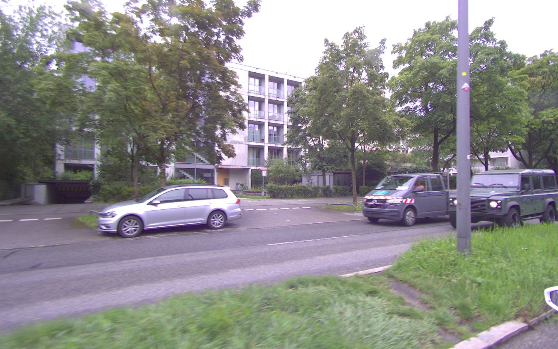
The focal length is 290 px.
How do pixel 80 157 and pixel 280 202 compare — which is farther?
pixel 80 157

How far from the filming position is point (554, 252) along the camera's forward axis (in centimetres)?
440

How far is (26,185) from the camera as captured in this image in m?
18.6

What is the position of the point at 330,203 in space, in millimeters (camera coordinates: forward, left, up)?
(16947, -2886, -1537)

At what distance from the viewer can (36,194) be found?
1960 centimetres

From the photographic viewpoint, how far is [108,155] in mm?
23627

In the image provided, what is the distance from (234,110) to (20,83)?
9.77 metres

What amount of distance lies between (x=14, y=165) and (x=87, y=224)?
13.3 meters

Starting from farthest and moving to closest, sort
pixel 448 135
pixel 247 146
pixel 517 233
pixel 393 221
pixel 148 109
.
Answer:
pixel 247 146
pixel 448 135
pixel 148 109
pixel 393 221
pixel 517 233

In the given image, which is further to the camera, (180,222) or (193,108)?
(193,108)

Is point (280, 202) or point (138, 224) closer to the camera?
point (138, 224)

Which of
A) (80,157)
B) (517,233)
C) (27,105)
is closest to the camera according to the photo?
(517,233)

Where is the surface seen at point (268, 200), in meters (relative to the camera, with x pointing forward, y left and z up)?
(18.36, 0.84, -1.46)

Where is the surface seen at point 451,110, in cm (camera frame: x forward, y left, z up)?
(1720, -1022, 383)

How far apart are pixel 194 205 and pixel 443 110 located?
15696 mm

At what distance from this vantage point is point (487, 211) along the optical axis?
30.6 ft

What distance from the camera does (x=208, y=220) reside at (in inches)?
381

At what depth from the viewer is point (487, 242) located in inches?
173

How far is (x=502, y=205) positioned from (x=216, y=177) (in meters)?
30.4

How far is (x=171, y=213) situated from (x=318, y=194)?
1658cm

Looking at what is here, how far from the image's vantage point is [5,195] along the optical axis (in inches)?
629

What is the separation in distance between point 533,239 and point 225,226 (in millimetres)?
8020

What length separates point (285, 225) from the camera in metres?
10.1
